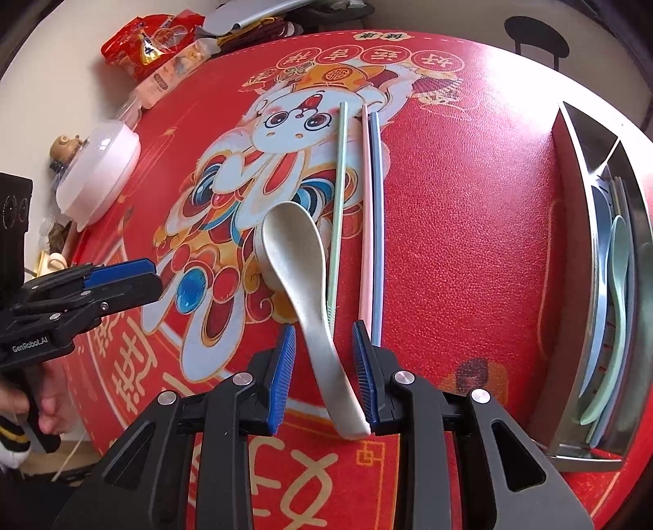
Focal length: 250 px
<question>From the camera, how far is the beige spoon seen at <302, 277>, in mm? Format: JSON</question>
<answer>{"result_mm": 145}</answer>
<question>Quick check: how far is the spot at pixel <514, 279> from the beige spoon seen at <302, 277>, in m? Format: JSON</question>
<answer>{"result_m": 0.130}</answer>
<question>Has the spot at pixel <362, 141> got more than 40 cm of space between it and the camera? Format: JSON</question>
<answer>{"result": false}</answer>
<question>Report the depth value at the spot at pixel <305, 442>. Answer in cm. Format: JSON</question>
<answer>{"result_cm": 12.3}</answer>
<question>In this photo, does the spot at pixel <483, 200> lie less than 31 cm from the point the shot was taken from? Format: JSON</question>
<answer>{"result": true}</answer>
